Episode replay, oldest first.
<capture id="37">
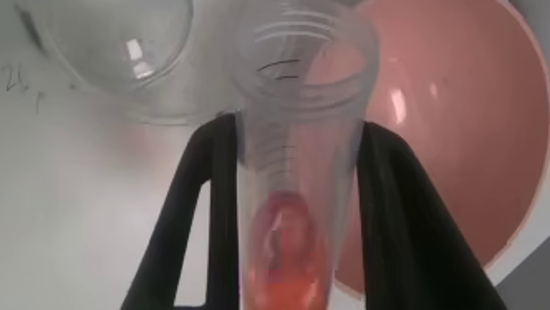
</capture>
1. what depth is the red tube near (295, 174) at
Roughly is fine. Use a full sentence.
The estimated depth of the red tube near (295, 174) from the camera is 12 centimetres.
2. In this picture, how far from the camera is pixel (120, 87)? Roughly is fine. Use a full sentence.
The camera's distance to pixel (120, 87) comes out to 25 centimetres.
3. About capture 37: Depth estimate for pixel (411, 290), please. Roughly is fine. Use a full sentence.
Measured from the camera, pixel (411, 290) is 8 centimetres away.
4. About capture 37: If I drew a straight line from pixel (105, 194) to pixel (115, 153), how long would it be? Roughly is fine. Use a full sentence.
Pixel (105, 194) and pixel (115, 153) are 2 centimetres apart.
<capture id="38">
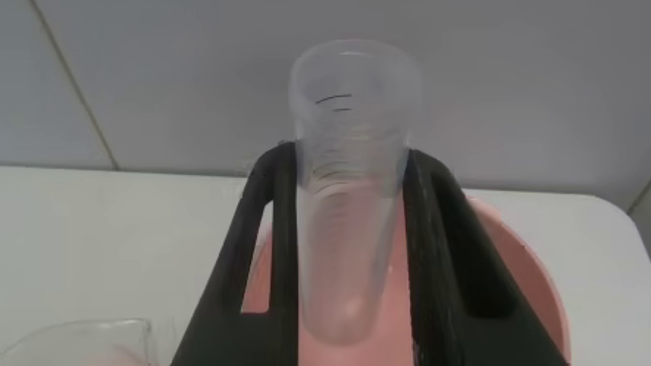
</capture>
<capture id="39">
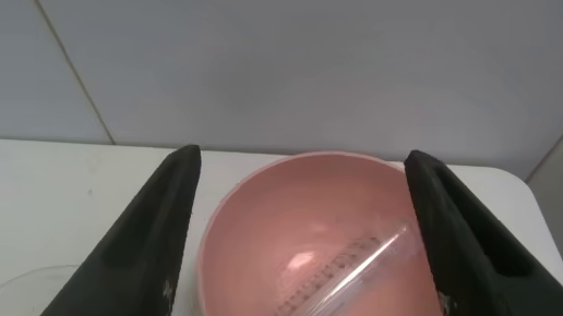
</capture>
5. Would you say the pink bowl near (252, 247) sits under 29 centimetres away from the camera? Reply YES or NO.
YES
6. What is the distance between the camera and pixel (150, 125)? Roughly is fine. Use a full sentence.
Pixel (150, 125) is at a depth of 33 centimetres.
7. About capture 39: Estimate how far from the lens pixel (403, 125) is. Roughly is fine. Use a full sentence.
The picture puts pixel (403, 125) at a depth of 30 centimetres.
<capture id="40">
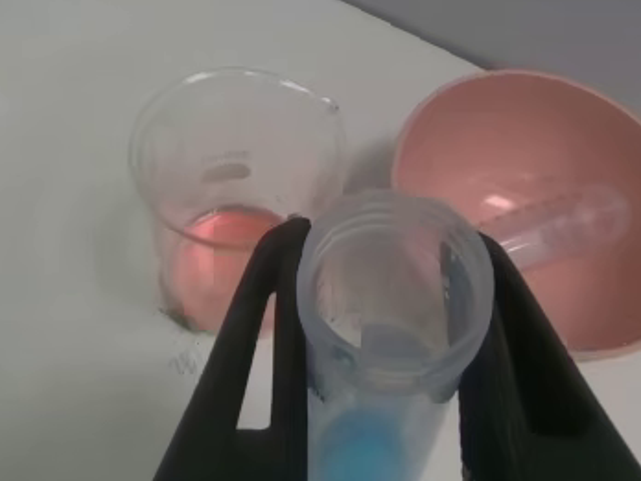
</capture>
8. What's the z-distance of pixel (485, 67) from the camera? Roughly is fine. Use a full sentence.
From the lens, pixel (485, 67) is about 40 centimetres away.
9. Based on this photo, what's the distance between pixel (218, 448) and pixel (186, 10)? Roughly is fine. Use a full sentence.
The actual distance between pixel (218, 448) and pixel (186, 10) is close to 37 centimetres.
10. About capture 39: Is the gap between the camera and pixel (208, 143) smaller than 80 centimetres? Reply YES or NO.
YES
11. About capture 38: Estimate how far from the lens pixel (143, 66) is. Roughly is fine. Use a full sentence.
Pixel (143, 66) sits 30 centimetres from the camera.
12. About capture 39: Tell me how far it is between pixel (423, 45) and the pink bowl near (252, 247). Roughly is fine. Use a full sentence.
The pink bowl near (252, 247) lies at a distance from pixel (423, 45) of about 18 centimetres.
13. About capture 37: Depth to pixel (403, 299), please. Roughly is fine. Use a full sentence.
The picture puts pixel (403, 299) at a depth of 8 centimetres.
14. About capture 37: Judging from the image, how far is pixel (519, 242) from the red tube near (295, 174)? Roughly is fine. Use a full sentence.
The distance of pixel (519, 242) from the red tube near (295, 174) is about 33 centimetres.
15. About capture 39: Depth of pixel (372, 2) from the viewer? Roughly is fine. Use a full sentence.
The scene depth at pixel (372, 2) is 23 centimetres.
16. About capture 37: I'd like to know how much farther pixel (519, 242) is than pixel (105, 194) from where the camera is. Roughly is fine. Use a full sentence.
The difference in camera distance, pixel (519, 242) minus pixel (105, 194), is 13 centimetres.
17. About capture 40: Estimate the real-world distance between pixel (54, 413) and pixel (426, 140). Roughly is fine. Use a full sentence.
The distance from pixel (54, 413) to pixel (426, 140) is 22 centimetres.
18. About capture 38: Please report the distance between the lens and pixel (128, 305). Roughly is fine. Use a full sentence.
The scene depth at pixel (128, 305) is 30 centimetres.
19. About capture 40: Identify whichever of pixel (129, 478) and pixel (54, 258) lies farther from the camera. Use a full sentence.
For pixel (129, 478) versus pixel (54, 258), the deeper object is pixel (54, 258).
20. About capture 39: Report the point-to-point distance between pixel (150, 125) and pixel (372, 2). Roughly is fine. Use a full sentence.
As the crow flies, pixel (150, 125) to pixel (372, 2) is 22 centimetres.
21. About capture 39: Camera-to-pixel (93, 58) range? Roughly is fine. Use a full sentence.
The camera is separated from pixel (93, 58) by 28 centimetres.
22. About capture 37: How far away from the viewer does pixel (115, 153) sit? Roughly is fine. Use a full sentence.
The picture puts pixel (115, 153) at a depth of 26 centimetres.
